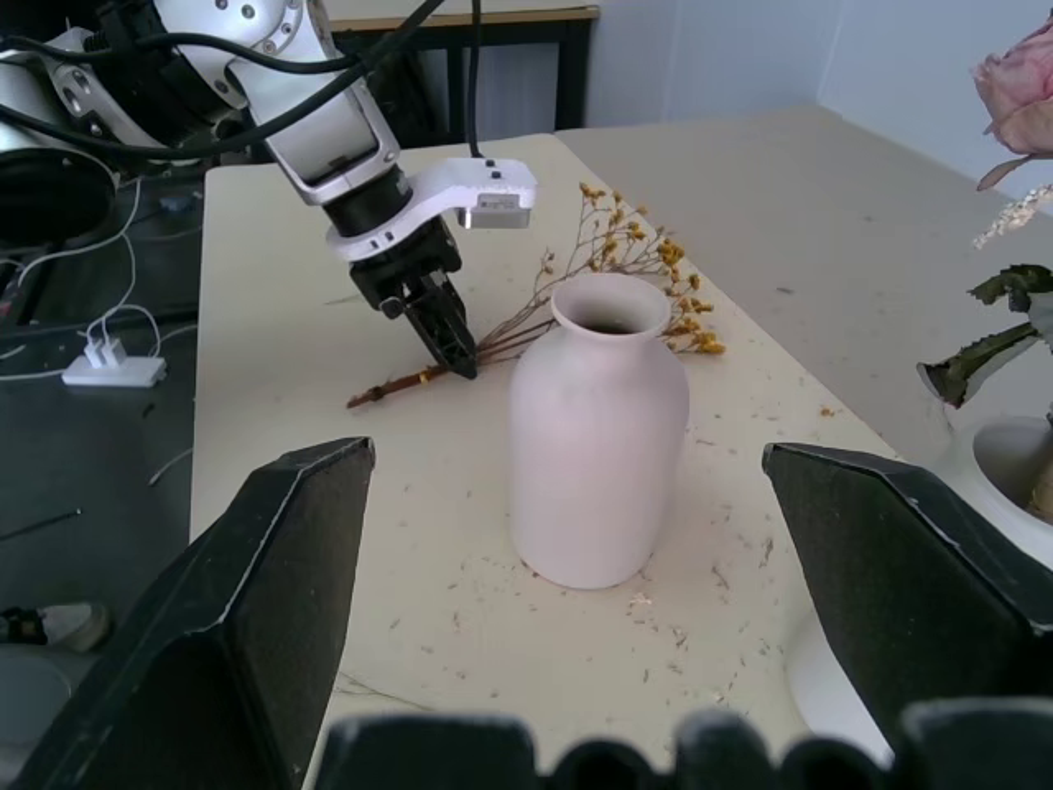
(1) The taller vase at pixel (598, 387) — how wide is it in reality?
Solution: ~7.0 centimetres.
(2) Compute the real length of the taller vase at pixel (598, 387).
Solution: ~14.4 centimetres.
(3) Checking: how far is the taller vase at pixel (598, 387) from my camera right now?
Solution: ~24.1 centimetres.
